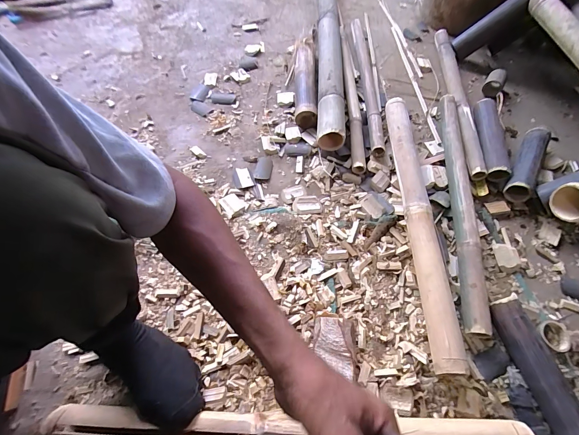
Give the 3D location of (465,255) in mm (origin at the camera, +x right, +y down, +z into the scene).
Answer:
(353, 76, 572)

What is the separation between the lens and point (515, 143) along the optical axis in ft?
2.593

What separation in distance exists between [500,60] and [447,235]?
76.5cm

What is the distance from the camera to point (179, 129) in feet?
2.533

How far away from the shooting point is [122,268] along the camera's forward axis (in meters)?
0.226

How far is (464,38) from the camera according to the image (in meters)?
0.920

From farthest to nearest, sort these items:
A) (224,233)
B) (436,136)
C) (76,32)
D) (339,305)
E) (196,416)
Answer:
1. (76,32)
2. (436,136)
3. (339,305)
4. (196,416)
5. (224,233)

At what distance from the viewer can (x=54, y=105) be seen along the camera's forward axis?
195 millimetres

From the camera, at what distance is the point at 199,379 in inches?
18.81

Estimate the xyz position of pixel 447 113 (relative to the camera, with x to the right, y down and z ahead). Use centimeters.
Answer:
(43.4, -28.4, 77.9)

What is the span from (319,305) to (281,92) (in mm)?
634

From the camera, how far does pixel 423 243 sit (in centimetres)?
57.0

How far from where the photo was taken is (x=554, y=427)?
0.444 metres

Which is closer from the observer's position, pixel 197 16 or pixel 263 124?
pixel 263 124

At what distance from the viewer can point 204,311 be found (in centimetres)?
54.5

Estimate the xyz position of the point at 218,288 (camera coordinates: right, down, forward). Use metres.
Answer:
(-0.072, 0.073, 0.297)

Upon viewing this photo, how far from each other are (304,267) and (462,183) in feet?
1.346

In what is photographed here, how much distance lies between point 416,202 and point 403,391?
355mm

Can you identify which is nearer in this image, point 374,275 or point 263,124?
point 374,275

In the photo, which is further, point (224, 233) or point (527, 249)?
point (527, 249)

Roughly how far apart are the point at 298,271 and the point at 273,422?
257 mm

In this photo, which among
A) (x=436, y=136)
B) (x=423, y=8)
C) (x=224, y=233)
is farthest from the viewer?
(x=423, y=8)

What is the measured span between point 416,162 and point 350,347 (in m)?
0.433
